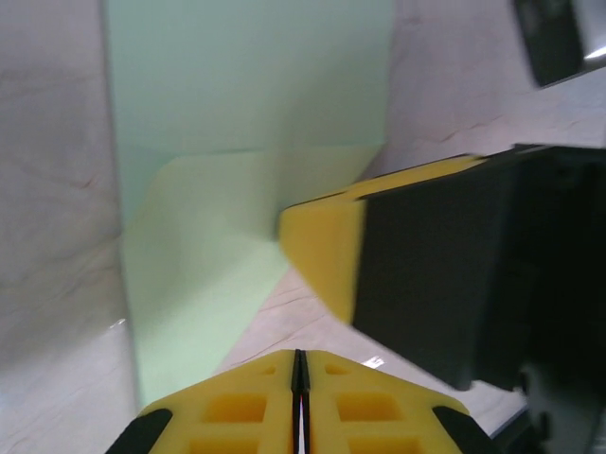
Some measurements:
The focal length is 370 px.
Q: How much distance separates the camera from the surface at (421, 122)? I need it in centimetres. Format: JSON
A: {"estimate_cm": 15.9}
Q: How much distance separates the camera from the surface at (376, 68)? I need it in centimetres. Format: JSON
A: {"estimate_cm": 13.7}
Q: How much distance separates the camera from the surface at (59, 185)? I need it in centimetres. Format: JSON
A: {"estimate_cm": 8.8}
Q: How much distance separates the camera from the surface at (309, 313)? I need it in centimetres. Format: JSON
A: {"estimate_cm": 14.7}
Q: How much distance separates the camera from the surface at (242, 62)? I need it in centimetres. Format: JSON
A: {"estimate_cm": 10.7}
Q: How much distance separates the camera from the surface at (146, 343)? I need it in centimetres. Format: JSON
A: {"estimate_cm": 11.1}
